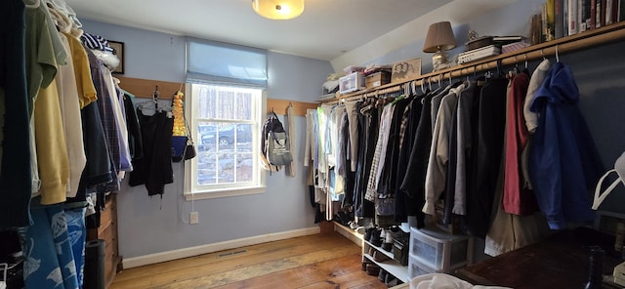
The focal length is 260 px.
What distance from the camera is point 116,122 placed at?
134cm

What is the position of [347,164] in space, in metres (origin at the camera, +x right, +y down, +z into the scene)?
(0.31, 0.18, 2.33)

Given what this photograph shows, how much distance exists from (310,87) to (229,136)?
1.12 meters

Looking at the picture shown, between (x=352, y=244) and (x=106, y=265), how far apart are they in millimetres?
2252

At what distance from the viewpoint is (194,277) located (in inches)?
86.5

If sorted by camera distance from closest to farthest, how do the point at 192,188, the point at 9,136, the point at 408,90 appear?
1. the point at 9,136
2. the point at 408,90
3. the point at 192,188

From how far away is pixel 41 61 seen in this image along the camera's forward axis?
82cm

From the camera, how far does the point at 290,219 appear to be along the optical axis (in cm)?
308

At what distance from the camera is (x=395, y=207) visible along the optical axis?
65.6 inches

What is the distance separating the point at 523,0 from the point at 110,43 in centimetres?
307

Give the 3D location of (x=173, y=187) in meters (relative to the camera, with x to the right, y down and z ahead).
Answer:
(-1.36, 0.43, 2.52)

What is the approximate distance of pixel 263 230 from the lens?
293 cm

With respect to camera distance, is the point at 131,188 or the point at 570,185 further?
the point at 131,188

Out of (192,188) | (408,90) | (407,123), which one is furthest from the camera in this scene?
(192,188)

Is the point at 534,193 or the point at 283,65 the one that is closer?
the point at 534,193

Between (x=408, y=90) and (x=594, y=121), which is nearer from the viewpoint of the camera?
(x=594, y=121)

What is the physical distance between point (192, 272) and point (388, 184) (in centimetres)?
188

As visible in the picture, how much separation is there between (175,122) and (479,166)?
241 cm

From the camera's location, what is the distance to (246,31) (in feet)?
7.79

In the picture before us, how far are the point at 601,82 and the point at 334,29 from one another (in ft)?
5.80

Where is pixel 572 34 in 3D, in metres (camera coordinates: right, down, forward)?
(1.15, -0.48, 1.13)

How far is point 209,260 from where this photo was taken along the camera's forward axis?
250 centimetres

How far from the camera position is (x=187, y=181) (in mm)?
2553
